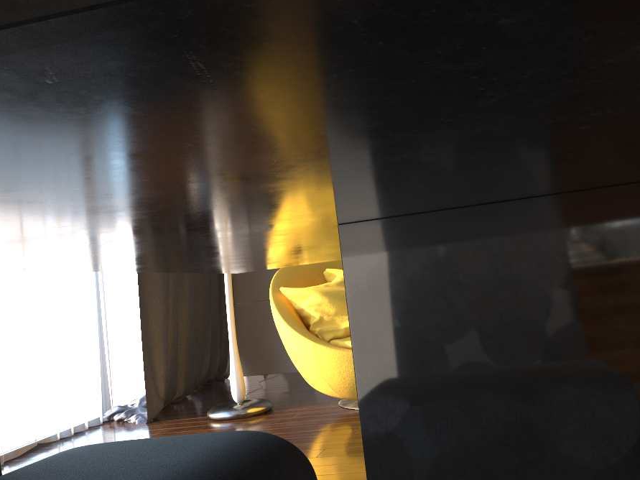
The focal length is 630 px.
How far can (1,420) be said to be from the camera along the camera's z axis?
350 centimetres

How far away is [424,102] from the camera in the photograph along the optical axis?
229mm

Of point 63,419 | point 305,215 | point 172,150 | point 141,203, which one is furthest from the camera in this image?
point 63,419

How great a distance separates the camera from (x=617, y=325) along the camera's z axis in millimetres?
523

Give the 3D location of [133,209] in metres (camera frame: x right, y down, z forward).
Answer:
(-0.11, -0.02, 0.39)

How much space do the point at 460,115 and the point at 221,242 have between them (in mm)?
423

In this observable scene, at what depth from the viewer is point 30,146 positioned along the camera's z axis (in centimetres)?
24

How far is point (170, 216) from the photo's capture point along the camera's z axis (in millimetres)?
438

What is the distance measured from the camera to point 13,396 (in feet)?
11.6

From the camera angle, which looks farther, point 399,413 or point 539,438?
point 399,413

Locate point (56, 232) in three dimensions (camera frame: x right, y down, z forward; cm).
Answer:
(-18, -1, 46)

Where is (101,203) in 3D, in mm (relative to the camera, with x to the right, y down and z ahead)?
(-121, -20, 365)

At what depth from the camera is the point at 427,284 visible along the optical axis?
570mm

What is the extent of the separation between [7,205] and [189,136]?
15 centimetres

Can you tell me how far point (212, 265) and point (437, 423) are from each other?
1.60 feet

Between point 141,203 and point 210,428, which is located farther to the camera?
point 210,428

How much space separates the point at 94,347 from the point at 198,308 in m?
1.19

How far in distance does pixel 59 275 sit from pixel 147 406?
39.0 inches

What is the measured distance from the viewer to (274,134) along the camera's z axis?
0.25 metres

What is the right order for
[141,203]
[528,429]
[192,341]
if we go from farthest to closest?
[192,341]
[528,429]
[141,203]

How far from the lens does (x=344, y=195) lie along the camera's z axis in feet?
1.39

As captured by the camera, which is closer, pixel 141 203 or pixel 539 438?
pixel 141 203

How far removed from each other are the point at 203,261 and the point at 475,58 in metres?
0.71
